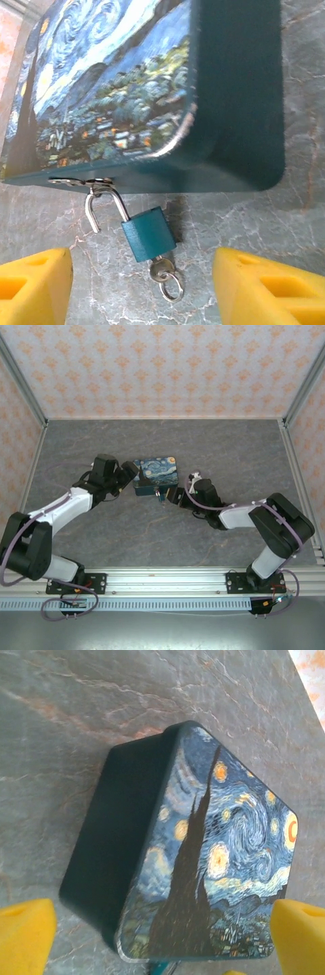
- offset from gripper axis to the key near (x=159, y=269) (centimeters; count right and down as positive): (1.0, 5.4)
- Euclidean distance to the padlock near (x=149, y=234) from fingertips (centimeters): 5.3
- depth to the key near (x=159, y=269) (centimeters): 15.6
